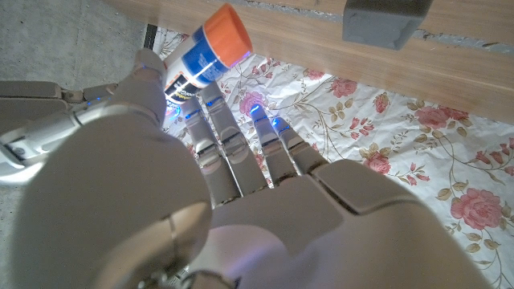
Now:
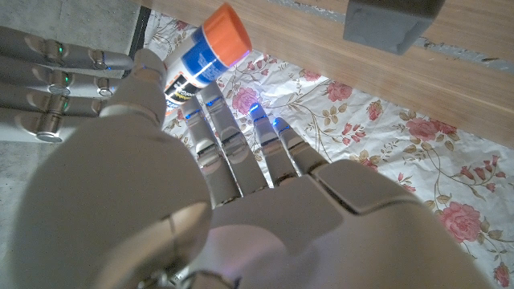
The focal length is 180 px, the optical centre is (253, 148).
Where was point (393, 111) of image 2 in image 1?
[401, 102]
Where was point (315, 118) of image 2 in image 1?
[321, 115]
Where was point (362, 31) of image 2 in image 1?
[359, 32]
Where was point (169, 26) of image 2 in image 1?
[175, 40]
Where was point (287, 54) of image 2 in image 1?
[289, 56]
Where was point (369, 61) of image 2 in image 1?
[371, 56]
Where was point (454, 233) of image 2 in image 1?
[474, 220]
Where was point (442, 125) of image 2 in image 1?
[453, 112]
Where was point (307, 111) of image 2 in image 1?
[313, 109]
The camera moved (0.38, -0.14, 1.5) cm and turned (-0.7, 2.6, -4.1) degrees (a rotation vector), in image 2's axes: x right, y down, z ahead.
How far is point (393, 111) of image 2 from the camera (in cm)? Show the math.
In image 1: (401, 102)
Lens distortion: small
Corrected for the turn = (401, 102) rotated by (0.7, -2.6, 4.1) degrees = (391, 111)
Shift in x = 391 - 393 = -2 px, too small to triangulate
Depth by eye ≈ 44.3 cm
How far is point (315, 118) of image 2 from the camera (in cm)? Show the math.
In image 1: (321, 115)
Lens distortion: small
Corrected for the turn = (321, 115) rotated by (0.7, -2.6, 4.1) degrees = (314, 118)
Shift in x = 314 - 315 = -1 px, too small to triangulate
Depth by eye ≈ 49.7 cm
